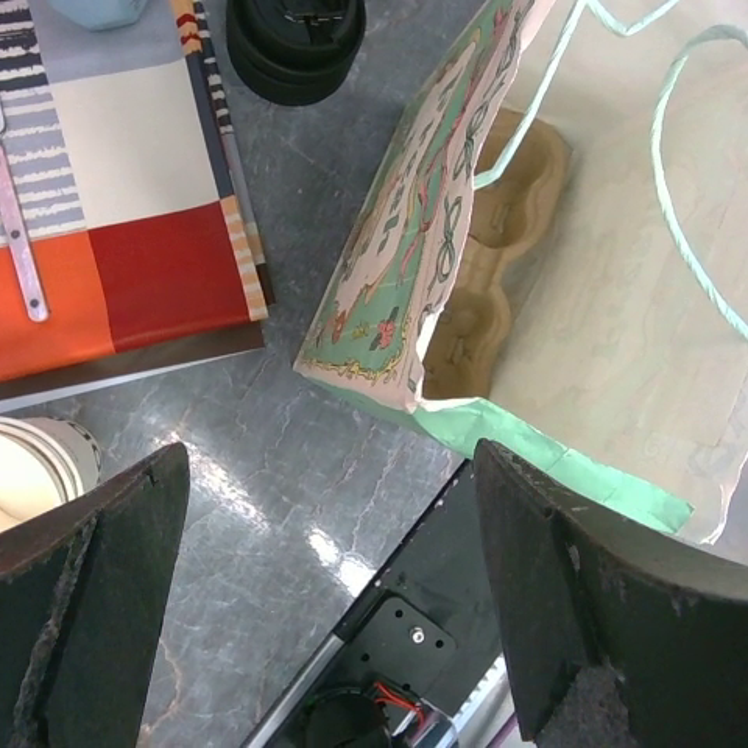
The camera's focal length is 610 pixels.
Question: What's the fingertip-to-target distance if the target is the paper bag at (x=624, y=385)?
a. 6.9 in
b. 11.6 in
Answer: a. 6.9 in

